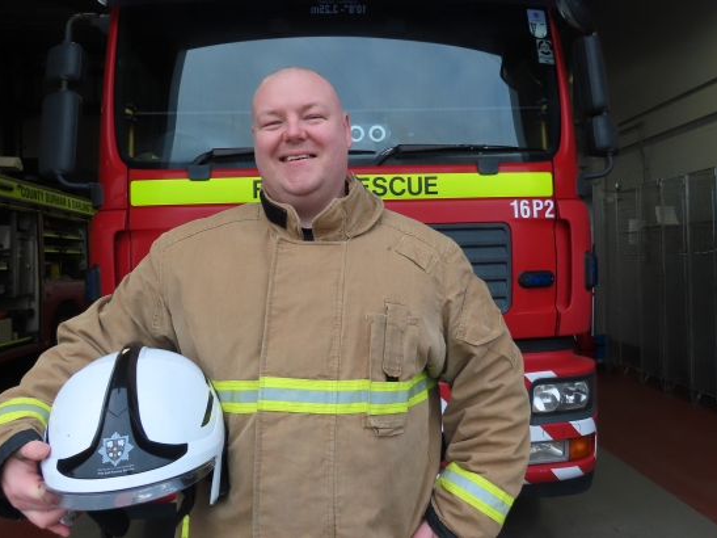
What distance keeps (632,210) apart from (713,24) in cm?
205

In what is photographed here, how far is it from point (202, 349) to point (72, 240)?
10.00m

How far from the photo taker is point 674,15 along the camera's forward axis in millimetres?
7867

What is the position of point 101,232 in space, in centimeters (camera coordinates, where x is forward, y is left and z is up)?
(307, 110, 15)

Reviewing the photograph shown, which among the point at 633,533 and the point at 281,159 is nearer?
the point at 281,159

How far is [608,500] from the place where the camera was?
4343 mm

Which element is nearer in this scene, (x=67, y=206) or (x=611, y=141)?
(x=611, y=141)

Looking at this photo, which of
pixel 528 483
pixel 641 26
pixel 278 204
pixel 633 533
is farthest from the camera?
pixel 641 26

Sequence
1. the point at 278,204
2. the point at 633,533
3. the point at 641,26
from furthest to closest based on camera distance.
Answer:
the point at 641,26, the point at 633,533, the point at 278,204

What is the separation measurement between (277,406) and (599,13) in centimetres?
959

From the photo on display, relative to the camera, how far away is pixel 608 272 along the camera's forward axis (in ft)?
28.4

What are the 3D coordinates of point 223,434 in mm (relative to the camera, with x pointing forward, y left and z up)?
(1408, 264, -325)

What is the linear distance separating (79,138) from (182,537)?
2160mm

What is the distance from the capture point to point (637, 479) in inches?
186

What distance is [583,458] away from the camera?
2956 mm

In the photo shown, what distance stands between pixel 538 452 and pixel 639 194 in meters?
5.46

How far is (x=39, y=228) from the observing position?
9.13 m

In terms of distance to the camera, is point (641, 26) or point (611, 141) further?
point (641, 26)

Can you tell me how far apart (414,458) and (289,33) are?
2.34 meters

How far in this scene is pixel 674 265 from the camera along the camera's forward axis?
7.17m

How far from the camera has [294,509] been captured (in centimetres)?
137

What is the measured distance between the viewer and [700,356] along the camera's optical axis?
676 centimetres

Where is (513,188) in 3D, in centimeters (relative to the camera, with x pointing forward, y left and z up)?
(313, -68, 35)
